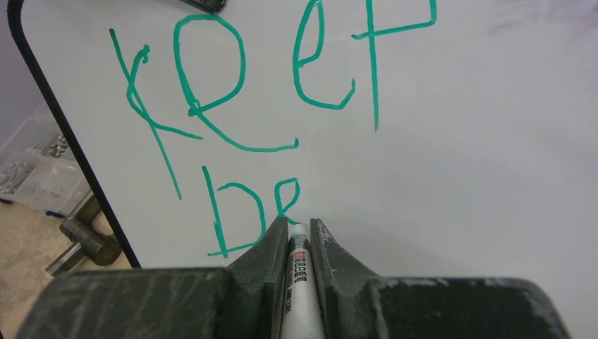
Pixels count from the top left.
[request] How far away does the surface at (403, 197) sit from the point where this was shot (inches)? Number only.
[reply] 6.7
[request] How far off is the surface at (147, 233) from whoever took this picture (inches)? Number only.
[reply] 7.2
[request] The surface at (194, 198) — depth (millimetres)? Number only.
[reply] 173
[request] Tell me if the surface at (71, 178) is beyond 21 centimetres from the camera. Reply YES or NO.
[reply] YES.
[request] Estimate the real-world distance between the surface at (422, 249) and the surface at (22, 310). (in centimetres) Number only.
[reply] 44.1
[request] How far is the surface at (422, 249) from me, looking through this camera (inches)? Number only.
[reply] 7.2
